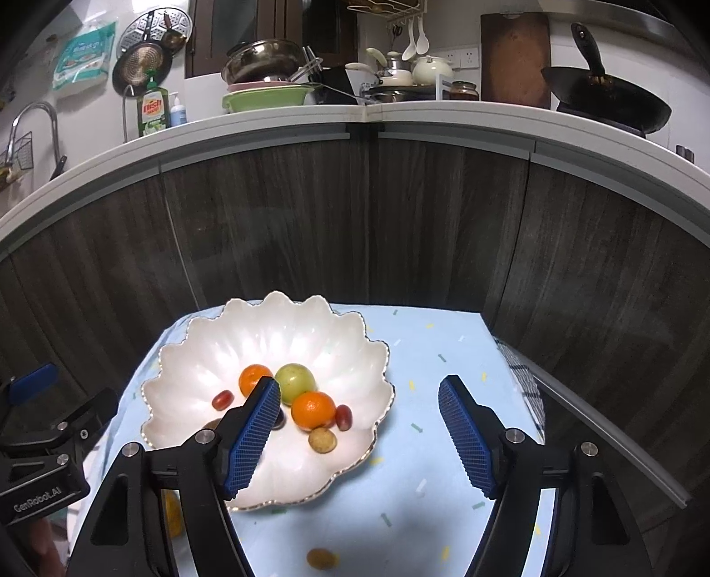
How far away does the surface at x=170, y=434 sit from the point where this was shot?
About 0.221 m.
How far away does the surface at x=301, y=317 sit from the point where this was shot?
About 0.372 m.
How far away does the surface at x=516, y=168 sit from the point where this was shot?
About 0.324 m.
